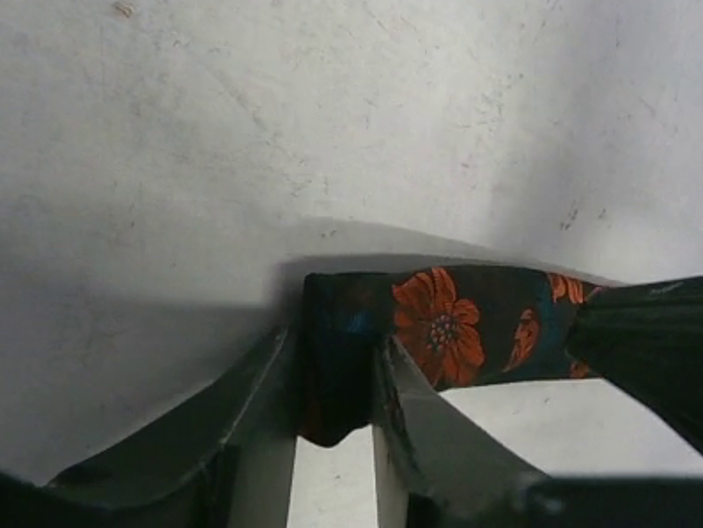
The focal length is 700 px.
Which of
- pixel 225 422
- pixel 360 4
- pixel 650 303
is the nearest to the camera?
pixel 225 422

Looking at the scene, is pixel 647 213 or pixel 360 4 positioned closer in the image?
pixel 360 4

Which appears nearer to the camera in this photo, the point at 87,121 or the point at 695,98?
the point at 87,121

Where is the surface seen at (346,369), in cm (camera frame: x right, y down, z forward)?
(-0.1, 2.3, 15.0)

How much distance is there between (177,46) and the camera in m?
0.114

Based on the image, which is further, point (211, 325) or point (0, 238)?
point (211, 325)

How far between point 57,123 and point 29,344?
3.6cm

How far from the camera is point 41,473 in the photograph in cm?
12.4

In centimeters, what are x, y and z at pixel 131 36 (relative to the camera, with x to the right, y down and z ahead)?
(-3.4, -3.5, 10.8)

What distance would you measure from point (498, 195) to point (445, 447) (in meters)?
0.129

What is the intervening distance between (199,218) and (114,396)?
0.036 m

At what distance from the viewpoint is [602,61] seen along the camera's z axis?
21.9cm

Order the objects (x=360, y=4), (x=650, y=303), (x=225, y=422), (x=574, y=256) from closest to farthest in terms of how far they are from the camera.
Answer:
(x=225, y=422) → (x=360, y=4) → (x=650, y=303) → (x=574, y=256)

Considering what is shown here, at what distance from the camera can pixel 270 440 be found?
119 mm

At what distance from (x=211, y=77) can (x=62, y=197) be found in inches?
1.28

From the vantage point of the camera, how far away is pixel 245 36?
4.84 inches

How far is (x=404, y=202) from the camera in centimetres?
17.2

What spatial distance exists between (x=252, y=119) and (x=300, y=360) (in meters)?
0.051

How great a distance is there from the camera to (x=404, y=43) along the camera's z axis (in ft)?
0.499

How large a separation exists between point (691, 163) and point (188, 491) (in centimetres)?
30.6

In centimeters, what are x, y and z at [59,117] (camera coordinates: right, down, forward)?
(-4.4, -2.2, 10.4)

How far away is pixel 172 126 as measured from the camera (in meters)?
0.119

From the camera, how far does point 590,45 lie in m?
0.211
